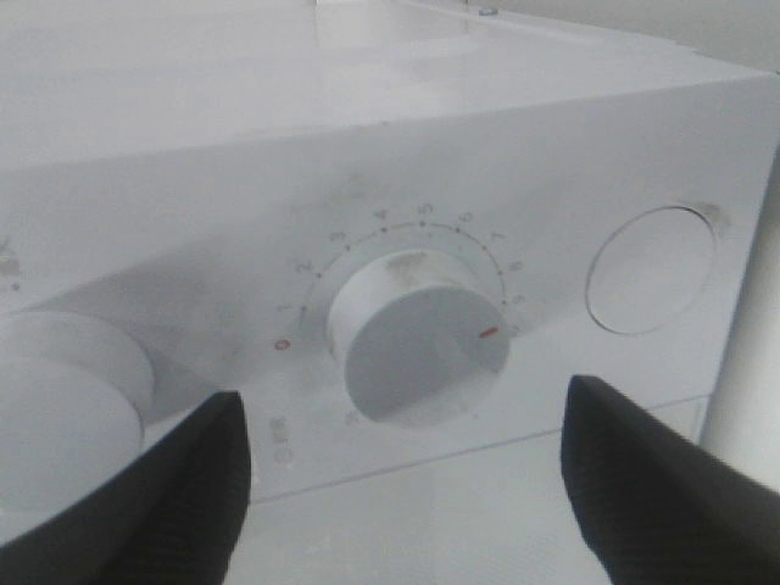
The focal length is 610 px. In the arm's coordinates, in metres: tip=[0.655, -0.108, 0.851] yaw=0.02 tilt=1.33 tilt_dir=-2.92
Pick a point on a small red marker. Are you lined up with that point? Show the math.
Small red marker: at (489, 333)
Going straight down, the gripper lands at: (600, 390)
Offset right in the image: about -0.010 m
Offset up in the image: about 0.012 m
Image right, in the arm's axes = (cos(yaw), sin(yaw)) = (cos(0.02), sin(0.02)) = (1.000, 0.020)
Image up, in the arm's axes = (-sin(yaw), cos(yaw)) = (-0.020, 1.000)
Move = offset right * image right + offset up * image up = -0.010 * (1.000, 0.020) + 0.012 * (-0.020, 1.000) = (-0.010, 0.012) m
Target = tip + move = (0.655, -0.108) + (-0.010, 0.012) = (0.645, -0.096) m
Length of the move = sqrt((-0.010)^2 + 0.012^2) = 0.016 m
Lined up (within 0.02 m)? 0.016 < 0.02, so yes
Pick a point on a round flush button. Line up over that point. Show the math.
Round flush button: at (651, 272)
Going straight down, the gripper lands at: (600, 390)
Offset right in the image: about -0.024 m (measured in the arm's xy plane; from this camera angle, the point appears right of the landing spot)
Offset up in the image: about 0.011 m
Image right, in the arm's axes = (cos(yaw), sin(yaw)) = (cos(0.02), sin(0.02)) = (1.000, 0.020)
Image up, in the arm's axes = (-sin(yaw), cos(yaw)) = (-0.020, 1.000)
Move = offset right * image right + offset up * image up = -0.024 * (1.000, 0.020) + 0.011 * (-0.020, 1.000) = (-0.024, 0.011) m
Target = tip + move = (0.655, -0.108) + (-0.024, 0.011) = (0.631, -0.097) m
Length of the move = sqrt((-0.024)^2 + 0.011^2) = 0.026 m
Already lined up (within 0.02 m)? 0.026 >= 0.02, so no
